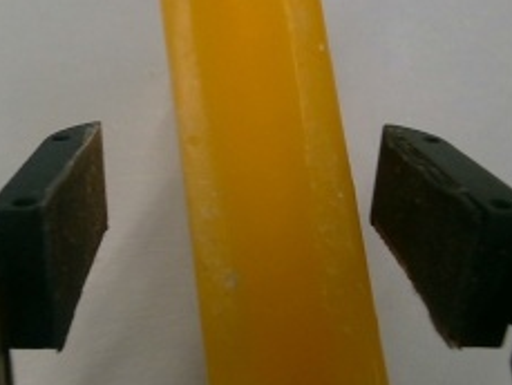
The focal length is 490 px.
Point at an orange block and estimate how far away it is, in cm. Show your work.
Position in the image: (269, 204)
Edge pixels: (186, 199), (350, 176)
Span in the image = √((350 − 186)² + (199 − 176)²) = 166 px
True span ≈ 3.0 cm
Depth = focal length × true span ÷ span in the image = 490 × 3.0 ÷ 166 = 8.9 cm
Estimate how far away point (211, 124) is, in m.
0.088
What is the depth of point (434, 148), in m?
0.093
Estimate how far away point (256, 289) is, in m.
0.075
